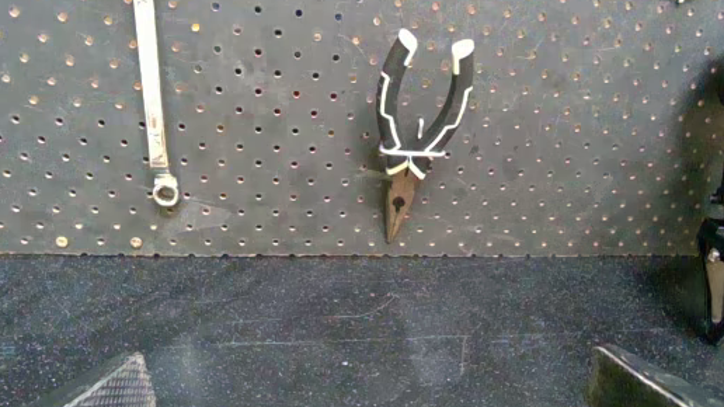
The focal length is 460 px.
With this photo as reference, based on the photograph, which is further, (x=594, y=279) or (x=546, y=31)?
(x=594, y=279)

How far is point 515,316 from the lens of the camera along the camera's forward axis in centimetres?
33.7

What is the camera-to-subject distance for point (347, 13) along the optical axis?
29.9cm

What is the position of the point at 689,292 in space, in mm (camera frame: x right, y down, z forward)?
(279, 76, 386)

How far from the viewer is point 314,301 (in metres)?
0.33

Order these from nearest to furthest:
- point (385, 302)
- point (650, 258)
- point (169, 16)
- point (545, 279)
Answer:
point (169, 16) < point (385, 302) < point (545, 279) < point (650, 258)

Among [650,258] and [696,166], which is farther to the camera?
[650,258]

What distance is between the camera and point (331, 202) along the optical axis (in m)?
0.36

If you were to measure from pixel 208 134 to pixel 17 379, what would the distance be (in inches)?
7.23

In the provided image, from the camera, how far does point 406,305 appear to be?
335 mm

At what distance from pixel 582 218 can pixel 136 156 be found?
364 millimetres

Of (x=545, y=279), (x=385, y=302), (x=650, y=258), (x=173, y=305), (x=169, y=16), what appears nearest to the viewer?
(x=169, y=16)

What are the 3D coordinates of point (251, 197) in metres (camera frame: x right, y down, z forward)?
(-0.084, -0.005, 0.344)

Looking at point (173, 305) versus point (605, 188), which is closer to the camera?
point (173, 305)

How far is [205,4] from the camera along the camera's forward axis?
285 millimetres

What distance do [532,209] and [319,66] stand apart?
0.701ft

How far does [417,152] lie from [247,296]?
158mm

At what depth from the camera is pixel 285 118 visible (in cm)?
32.3

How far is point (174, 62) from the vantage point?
297mm

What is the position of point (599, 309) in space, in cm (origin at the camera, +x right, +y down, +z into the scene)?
(18.6, 8.3, 35.4)

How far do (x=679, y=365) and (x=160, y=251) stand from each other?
38.5 cm

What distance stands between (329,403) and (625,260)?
1.028 feet

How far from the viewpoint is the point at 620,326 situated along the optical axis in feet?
1.12
